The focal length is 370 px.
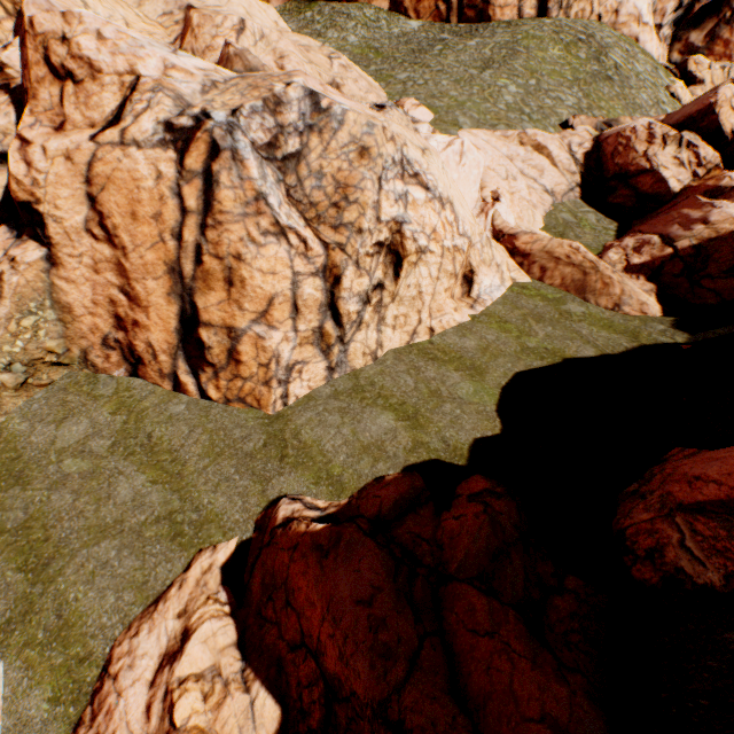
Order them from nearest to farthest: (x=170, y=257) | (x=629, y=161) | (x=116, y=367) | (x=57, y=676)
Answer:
(x=57, y=676)
(x=170, y=257)
(x=116, y=367)
(x=629, y=161)

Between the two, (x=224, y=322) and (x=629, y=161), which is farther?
(x=629, y=161)

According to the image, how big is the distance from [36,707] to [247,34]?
29.0 m

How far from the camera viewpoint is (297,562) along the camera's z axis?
7488 millimetres

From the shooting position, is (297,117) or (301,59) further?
(301,59)

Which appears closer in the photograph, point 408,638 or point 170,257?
point 408,638

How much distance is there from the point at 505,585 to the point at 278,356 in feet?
26.5

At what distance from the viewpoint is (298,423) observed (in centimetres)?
1104

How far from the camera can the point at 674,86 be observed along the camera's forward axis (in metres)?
37.2

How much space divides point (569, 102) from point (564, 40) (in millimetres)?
11568

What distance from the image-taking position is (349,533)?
7.82 meters

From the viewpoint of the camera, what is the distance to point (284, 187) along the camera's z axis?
11.2 metres

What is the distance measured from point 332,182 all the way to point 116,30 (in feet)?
24.9

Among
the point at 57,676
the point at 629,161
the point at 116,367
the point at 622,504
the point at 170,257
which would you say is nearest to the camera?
the point at 57,676

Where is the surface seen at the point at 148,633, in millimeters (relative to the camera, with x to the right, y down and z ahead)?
(-4311, 5262, 7242)

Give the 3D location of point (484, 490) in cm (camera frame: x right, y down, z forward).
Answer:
(292, 306, 910)

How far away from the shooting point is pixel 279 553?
7980mm

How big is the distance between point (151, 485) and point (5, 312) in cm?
662

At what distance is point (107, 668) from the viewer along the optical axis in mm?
7023

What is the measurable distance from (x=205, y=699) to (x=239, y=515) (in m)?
3.41

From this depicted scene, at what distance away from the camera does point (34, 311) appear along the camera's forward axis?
1096 centimetres

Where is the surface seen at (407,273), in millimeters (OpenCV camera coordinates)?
(1362, -3128, 12281)

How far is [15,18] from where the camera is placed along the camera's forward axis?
1811 cm
